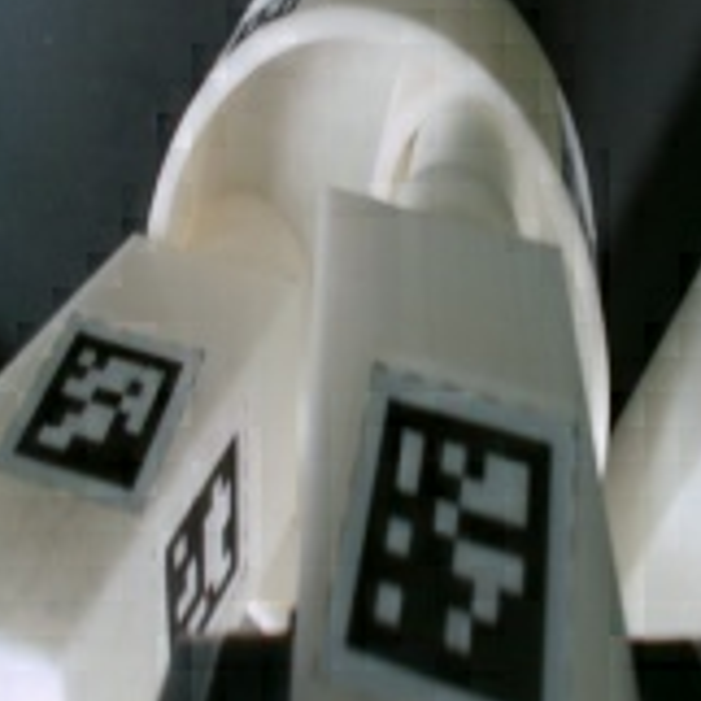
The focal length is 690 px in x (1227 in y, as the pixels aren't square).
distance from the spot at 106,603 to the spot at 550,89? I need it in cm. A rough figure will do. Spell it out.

Ten centimetres

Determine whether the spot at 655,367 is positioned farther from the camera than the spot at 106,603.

Yes

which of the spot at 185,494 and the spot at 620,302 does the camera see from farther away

The spot at 620,302

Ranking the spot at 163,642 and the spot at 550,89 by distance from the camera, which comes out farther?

The spot at 550,89

